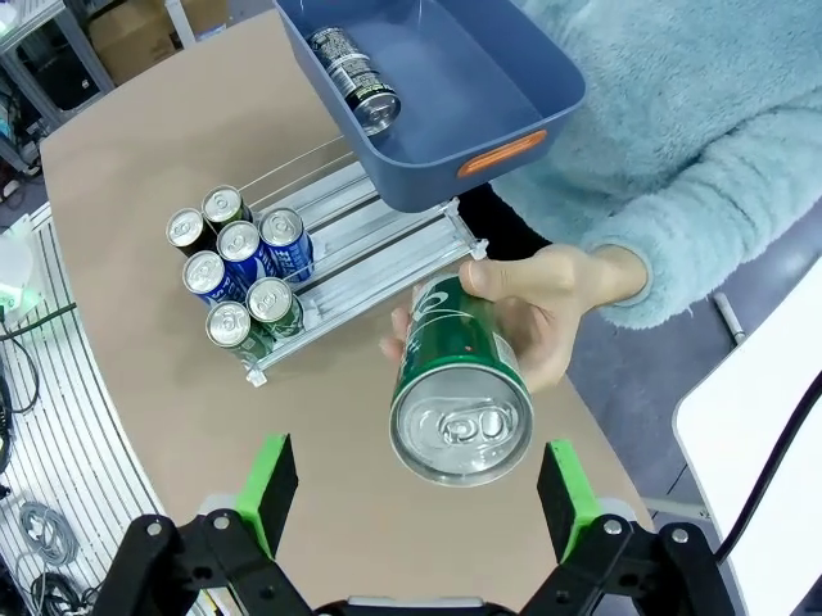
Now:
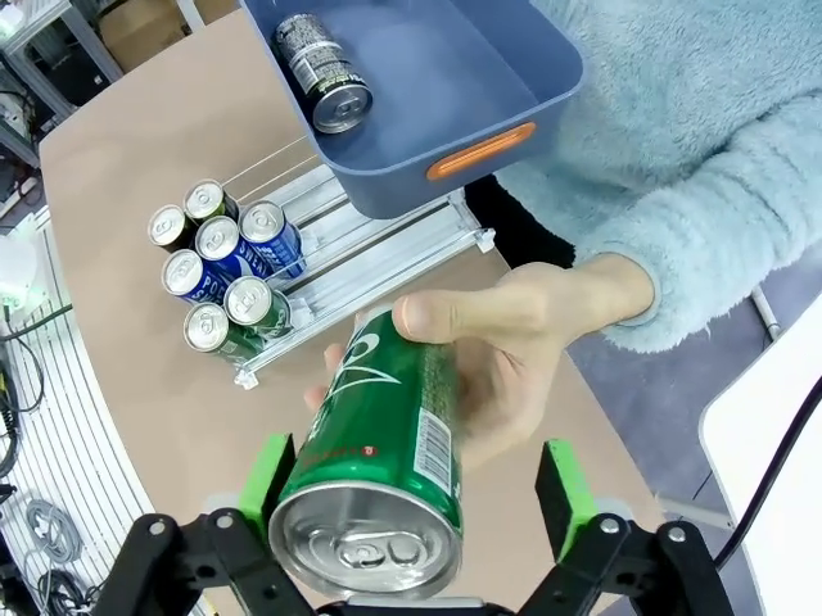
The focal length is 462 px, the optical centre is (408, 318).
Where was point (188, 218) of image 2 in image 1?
[206, 222]
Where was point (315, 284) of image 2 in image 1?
[321, 287]
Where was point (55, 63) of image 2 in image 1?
[42, 65]
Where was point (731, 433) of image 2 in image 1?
[703, 426]
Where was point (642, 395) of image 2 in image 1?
[614, 401]
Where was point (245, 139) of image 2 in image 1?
[252, 149]
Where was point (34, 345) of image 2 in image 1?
[28, 346]
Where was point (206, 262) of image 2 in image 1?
[227, 263]
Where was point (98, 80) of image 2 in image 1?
[85, 84]
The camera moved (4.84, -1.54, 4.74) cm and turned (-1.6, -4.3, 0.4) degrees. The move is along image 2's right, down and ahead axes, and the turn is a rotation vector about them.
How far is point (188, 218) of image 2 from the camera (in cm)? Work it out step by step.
Same point in image 1: (206, 222)
Lens distortion: too large to triangulate
Depth by eye ≈ 49.8 cm
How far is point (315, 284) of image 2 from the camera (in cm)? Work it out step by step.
Same point in image 1: (321, 287)
Lens distortion: small
Without the rotation = (321, 287) rotated by (1.6, 4.3, -0.4) degrees = (356, 275)
Disparity in x = 356 - 315 = 41 px
Pixels from centre = 356 - 408 = -52 px
Depth = (focal length · move right - pixels from centre · move ahead) / disparity = (462 · 4.84 - (-52) · 4.74) / 41 = (2236.08 - (-246.48)) / 41 = 2482.56 / 41 = 60.6 cm
